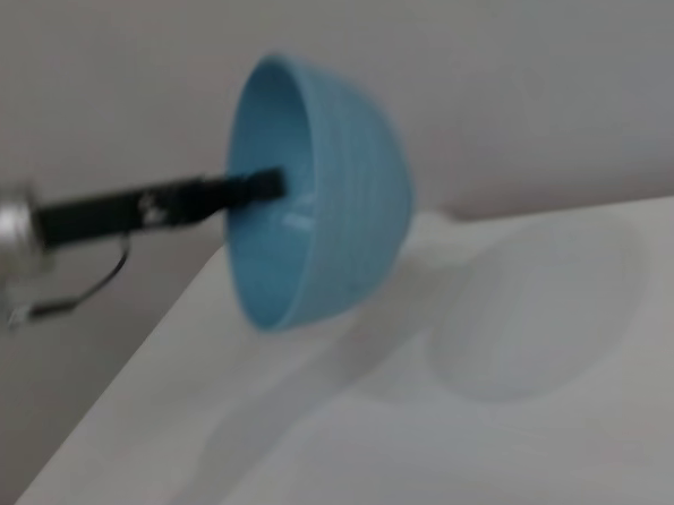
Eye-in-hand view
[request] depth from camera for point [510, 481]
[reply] 38.1 cm, roughly.
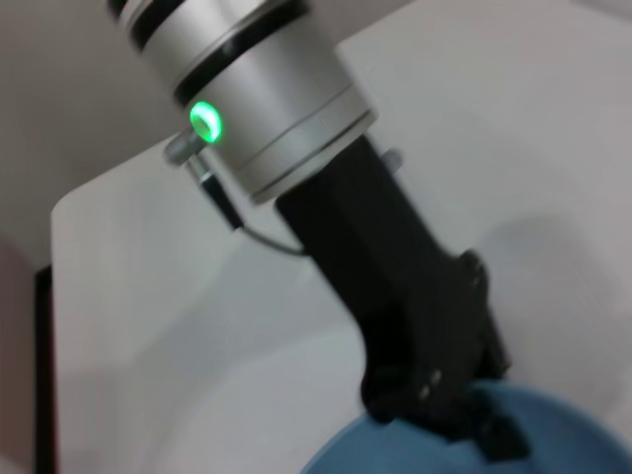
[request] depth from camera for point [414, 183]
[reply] 52.5 cm, roughly.
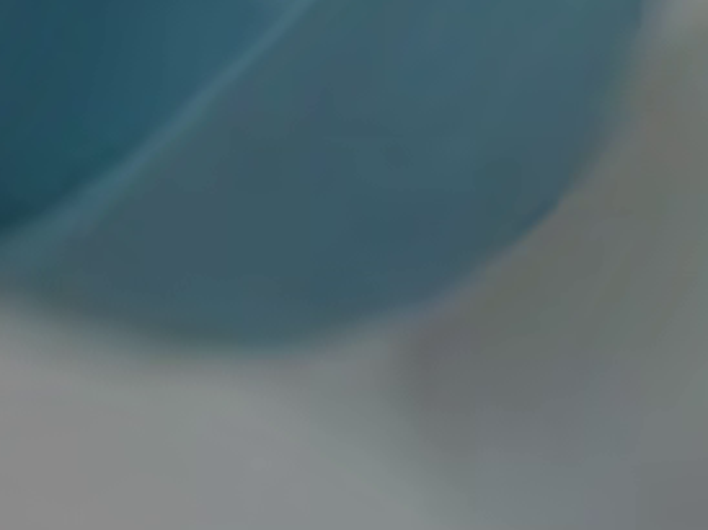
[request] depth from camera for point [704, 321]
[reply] 34.8 cm, roughly.
